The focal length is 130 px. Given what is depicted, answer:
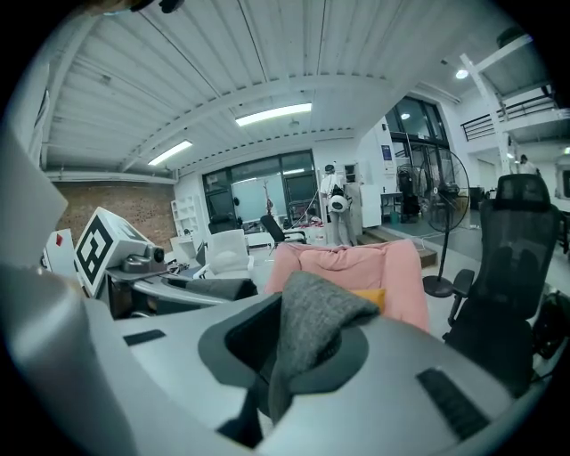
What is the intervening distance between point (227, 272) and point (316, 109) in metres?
3.259

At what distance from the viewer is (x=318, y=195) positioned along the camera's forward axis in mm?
3777

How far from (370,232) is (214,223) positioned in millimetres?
3438

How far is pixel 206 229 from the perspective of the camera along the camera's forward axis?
3869 millimetres

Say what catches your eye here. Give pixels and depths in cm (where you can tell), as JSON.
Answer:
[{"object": "pink seat", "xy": [352, 263], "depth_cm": 52.4}, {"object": "standing fan", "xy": [446, 223]}]

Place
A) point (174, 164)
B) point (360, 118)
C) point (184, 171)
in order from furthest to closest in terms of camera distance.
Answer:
1. point (184, 171)
2. point (174, 164)
3. point (360, 118)

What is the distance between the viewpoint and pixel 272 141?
10.849 ft

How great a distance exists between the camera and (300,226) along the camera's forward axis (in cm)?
367.2

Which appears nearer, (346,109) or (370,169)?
(346,109)

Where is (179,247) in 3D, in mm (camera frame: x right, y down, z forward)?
(-3285, 622, 3387)

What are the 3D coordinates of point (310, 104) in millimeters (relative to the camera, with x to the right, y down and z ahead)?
(334, -1831, 1586)

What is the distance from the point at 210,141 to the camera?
2650 millimetres

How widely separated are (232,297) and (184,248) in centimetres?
455.0

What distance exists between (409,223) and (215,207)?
5.606m

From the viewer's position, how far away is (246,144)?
10.827 ft

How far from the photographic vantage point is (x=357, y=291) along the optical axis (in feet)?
1.481

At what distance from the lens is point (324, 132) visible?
3.151 metres

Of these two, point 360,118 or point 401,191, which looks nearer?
point 360,118
